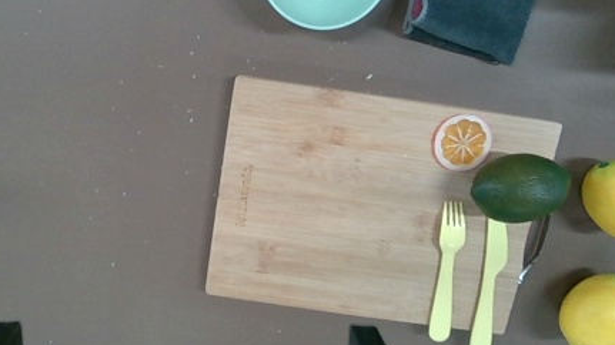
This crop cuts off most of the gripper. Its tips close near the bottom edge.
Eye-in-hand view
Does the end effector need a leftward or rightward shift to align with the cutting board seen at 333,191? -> right
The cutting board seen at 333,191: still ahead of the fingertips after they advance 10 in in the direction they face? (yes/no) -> yes
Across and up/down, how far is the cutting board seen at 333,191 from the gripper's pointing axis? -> right 4.8 in, down 1.7 in
